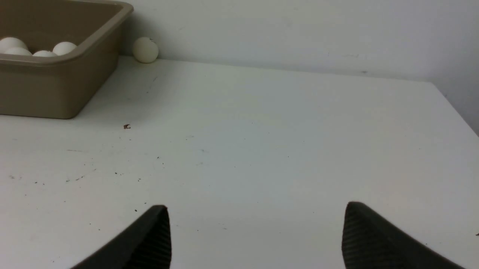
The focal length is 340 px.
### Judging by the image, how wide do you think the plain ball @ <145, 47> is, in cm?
4.1 cm

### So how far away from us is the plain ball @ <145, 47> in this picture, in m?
0.545 m

